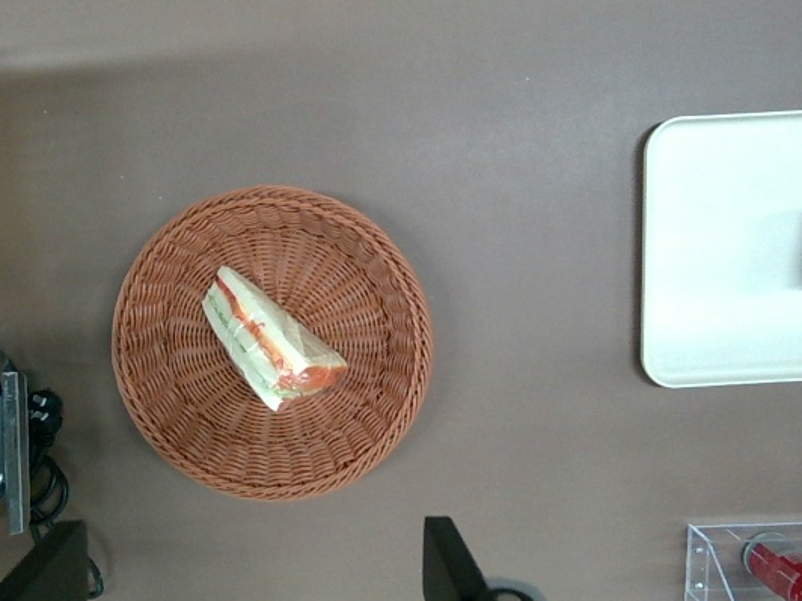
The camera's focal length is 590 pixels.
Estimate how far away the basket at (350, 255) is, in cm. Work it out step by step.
True size ≈ 29.1 cm
Edges: (112, 343), (431, 343)
Size in the image = 431 − 112 = 319 px
Distance = focal length × true size / size in the image = 590 × 29.1 / 319 = 53.8 cm
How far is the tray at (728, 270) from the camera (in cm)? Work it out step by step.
True size ≈ 26.6 cm
Edges: (728, 115), (728, 384)
Size in the image = 384 − 115 = 269 px
Distance = focal length × true size / size in the image = 590 × 26.6 / 269 = 58.3 cm
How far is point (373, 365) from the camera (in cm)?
57.5
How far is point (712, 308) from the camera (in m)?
0.578
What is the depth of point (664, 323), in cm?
58.0
